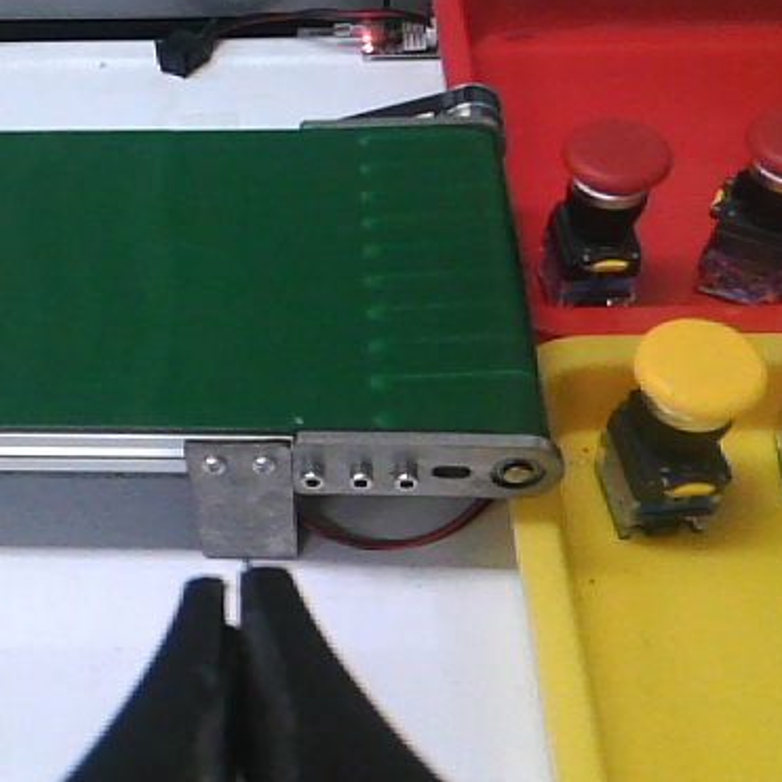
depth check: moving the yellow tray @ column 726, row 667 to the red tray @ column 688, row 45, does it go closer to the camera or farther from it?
farther
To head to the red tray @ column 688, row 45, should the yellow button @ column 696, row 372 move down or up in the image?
up
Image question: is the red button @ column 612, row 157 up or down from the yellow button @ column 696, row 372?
up
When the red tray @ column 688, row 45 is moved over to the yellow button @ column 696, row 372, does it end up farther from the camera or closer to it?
closer
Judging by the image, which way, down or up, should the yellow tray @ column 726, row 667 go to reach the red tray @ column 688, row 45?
up
